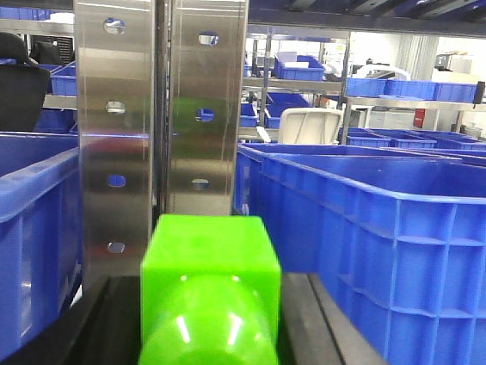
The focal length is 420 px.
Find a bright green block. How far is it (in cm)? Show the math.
Position in the image: (212, 274)
Edge pixels: (142, 310), (277, 312)
Span in pixels = √((277 − 142)² + (312 − 310)²) = 135 px
True span ≈ 2.9 cm
Depth = focal length × true span ÷ span in pixels = 420 × 2.9 ÷ 135 = 9.0 cm
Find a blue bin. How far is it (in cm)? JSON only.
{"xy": [7, 232], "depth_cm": 22.2}
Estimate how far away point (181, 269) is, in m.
0.088
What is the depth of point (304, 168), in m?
0.437
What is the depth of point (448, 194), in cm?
69.5
